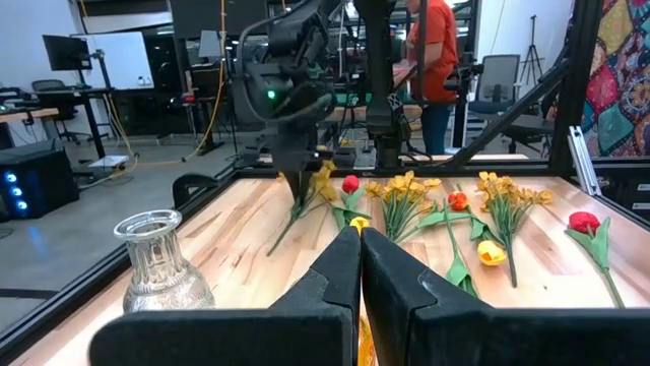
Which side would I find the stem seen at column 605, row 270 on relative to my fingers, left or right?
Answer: right
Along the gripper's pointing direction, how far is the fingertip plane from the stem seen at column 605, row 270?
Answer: 0.233 metres
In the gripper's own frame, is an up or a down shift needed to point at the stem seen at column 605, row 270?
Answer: down
